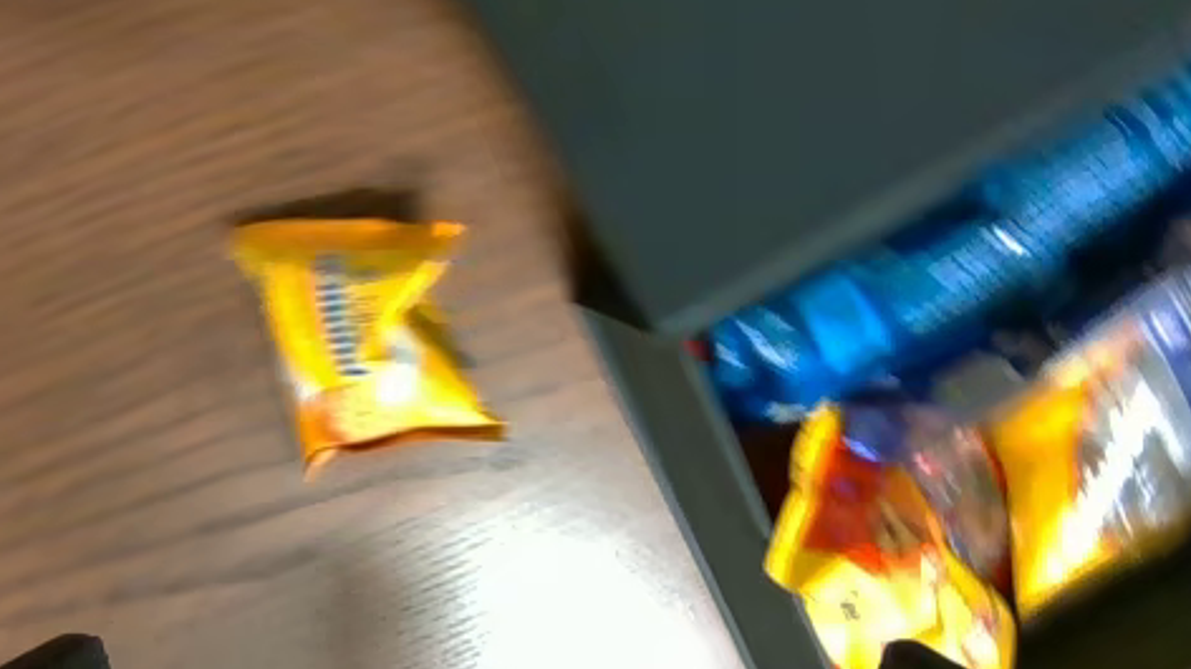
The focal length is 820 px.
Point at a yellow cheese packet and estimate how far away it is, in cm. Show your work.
Pixel: (344, 276)
Opposite edges: (342, 220), (388, 440)
Span in the image = √((388 − 342)² + (440 − 220)²) = 225 px
Physical span ≈ 6.5 cm
Depth = focal length × physical span ÷ span in the image = 820 × 6.5 ÷ 225 = 23.7 cm
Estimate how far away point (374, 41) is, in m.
0.240
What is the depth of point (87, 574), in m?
0.263
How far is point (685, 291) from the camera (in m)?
0.190
